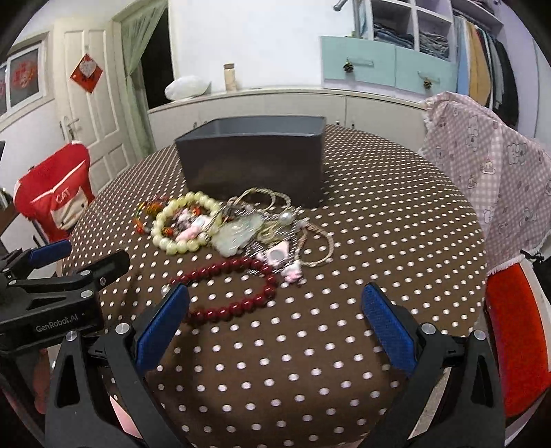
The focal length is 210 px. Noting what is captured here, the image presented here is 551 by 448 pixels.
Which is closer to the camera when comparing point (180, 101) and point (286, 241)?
point (286, 241)

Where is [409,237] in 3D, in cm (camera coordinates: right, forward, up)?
(11.5, 15.5, -1.1)

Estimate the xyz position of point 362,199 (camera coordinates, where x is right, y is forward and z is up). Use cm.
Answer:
(8.8, 20.2, 2.6)

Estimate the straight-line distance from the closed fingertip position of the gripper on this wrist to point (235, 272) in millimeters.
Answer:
32

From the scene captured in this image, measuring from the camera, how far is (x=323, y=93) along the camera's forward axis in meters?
0.812

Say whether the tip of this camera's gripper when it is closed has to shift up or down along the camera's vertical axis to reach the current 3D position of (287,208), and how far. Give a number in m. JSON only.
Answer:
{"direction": "up", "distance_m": 0.050}

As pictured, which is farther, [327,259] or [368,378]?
[327,259]

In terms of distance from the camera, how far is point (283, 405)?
74mm

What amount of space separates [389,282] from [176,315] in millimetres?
131

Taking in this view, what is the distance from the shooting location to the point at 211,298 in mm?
128

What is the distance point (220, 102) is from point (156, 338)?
3.681 ft

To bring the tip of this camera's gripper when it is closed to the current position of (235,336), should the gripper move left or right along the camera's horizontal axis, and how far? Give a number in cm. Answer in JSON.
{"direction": "left", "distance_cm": 2.3}

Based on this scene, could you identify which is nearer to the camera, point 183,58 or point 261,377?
point 261,377

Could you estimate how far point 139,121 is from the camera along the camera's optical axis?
180.3 centimetres

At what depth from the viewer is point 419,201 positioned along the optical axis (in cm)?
19.3

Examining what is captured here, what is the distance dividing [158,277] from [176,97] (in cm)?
150.5

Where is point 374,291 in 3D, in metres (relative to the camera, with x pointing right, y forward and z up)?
(0.052, 0.098, -0.034)

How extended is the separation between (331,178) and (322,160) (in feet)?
0.246

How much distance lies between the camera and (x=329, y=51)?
2.411ft

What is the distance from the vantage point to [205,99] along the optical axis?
935 millimetres

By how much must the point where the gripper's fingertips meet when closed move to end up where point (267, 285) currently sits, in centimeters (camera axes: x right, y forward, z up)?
(-0.6, 0.0, -0.1)

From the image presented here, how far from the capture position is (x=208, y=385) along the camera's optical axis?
8.2 cm

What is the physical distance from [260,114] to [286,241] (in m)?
0.965

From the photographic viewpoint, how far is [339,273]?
0.451 ft

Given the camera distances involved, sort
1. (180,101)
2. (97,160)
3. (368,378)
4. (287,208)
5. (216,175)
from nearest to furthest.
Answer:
(368,378)
(287,208)
(216,175)
(180,101)
(97,160)

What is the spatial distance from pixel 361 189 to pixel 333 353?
0.174m

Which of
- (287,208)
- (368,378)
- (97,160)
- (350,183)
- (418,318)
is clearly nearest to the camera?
(368,378)
